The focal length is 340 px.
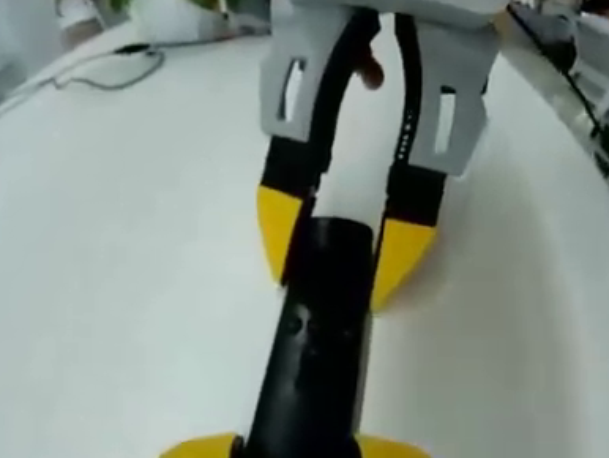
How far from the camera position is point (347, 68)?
0.123 meters

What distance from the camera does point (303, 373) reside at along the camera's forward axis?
0.113 meters

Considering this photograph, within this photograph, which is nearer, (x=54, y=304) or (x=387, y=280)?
(x=387, y=280)

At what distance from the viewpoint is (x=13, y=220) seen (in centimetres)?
21.9

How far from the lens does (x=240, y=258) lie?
182 millimetres

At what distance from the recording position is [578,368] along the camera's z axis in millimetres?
126

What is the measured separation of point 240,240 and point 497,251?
0.156m

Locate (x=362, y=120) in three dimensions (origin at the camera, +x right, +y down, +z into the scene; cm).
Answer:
(5.0, -9.5, 28.0)

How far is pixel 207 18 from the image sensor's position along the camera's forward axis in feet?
1.498

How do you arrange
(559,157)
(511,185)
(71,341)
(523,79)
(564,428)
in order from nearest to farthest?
(564,428), (71,341), (511,185), (559,157), (523,79)

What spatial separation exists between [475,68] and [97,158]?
0.995ft

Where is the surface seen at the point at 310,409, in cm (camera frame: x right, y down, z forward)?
(0.2, 6.2, 10.3)

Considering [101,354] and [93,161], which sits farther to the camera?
[93,161]

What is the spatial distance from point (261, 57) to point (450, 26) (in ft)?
1.199

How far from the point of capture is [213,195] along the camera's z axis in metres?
0.219

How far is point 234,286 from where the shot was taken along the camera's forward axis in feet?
0.556

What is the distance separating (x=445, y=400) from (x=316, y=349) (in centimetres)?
6.7
